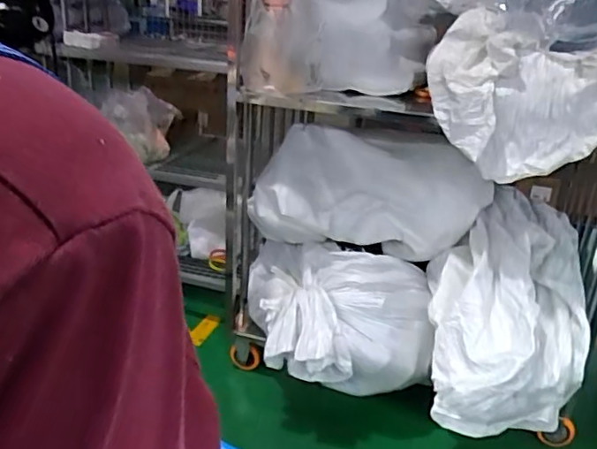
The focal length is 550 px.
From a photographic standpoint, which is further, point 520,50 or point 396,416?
point 396,416

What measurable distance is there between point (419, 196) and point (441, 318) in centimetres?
38.2

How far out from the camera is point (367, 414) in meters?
1.70

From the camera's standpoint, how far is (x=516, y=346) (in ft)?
4.32

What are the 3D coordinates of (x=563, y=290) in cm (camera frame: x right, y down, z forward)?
(69.5, 17.2, 144.4)

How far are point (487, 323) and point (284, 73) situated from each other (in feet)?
2.76

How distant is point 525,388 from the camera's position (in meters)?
1.35

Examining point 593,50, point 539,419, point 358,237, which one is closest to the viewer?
point 593,50

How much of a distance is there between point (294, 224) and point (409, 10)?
0.74m

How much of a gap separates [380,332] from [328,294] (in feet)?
0.59

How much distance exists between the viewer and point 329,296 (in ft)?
5.17

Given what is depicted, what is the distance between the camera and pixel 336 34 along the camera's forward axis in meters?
1.60

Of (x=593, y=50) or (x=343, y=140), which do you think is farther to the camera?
(x=343, y=140)

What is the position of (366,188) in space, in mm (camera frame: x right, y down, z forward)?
(205, -109, 1676)

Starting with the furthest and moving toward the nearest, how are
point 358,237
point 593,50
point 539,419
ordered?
point 358,237, point 539,419, point 593,50

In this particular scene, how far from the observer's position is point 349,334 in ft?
5.03

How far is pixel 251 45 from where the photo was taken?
1534 mm

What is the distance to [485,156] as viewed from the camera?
51.06 inches

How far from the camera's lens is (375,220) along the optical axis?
1643 millimetres

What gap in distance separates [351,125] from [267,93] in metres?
0.41

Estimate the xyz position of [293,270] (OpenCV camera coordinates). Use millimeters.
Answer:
(-15, 147, 1752)

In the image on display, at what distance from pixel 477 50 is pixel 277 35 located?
51.5 centimetres

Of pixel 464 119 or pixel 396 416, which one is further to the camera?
pixel 396 416
